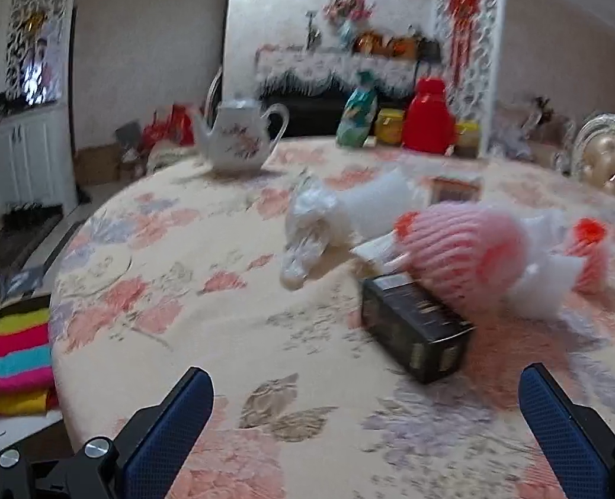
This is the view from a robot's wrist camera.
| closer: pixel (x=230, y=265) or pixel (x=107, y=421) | Pixel (x=107, y=421). |
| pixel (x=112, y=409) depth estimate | 196 mm. |
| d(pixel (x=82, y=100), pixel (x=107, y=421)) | 4371 mm. |
